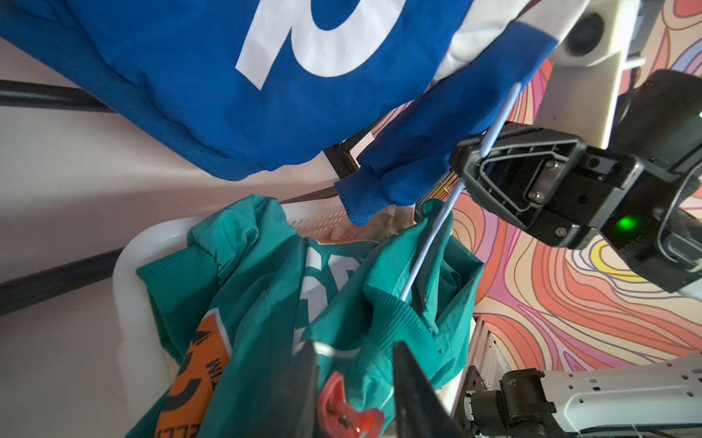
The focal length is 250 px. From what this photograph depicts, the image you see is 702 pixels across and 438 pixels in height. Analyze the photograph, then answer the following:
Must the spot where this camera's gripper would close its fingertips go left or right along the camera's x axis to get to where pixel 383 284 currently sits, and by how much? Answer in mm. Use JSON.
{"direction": "right", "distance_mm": 23}

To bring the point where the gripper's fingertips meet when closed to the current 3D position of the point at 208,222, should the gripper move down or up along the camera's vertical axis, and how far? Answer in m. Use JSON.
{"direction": "up", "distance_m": 0.046}

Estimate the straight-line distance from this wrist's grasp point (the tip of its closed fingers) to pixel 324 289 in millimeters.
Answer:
79

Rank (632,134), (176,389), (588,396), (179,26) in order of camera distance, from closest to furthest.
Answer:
(176,389), (179,26), (632,134), (588,396)

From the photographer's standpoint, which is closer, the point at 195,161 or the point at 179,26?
the point at 179,26

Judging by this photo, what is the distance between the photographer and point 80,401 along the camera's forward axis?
170 mm

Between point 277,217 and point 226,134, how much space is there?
73mm

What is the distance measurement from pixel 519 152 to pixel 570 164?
4.2 cm

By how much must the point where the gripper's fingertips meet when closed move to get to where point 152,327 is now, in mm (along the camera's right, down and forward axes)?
(-110, 7, 39)

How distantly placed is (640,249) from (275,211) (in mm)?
324

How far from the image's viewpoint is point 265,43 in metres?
0.163

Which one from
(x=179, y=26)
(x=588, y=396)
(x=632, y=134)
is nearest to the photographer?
(x=179, y=26)

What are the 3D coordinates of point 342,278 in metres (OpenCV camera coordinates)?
(-0.008, 0.045, 0.189)

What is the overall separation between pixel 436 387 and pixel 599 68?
257 millimetres

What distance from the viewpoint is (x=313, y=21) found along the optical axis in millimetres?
156

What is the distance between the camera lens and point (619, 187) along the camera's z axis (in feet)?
0.531

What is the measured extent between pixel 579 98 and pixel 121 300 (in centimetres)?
31.7

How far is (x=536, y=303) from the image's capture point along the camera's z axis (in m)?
0.650

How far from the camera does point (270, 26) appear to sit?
158mm

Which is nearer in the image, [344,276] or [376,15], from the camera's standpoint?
[376,15]

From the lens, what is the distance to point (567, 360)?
631 millimetres

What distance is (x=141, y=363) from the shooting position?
12.4 centimetres

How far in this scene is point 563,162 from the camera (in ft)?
0.551

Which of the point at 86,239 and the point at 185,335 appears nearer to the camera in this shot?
the point at 185,335

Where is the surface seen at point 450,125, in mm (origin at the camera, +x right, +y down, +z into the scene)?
(78, -67, 195)

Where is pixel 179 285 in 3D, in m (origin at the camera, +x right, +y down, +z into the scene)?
(-0.107, 0.041, 0.151)

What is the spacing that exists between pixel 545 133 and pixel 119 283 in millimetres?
279
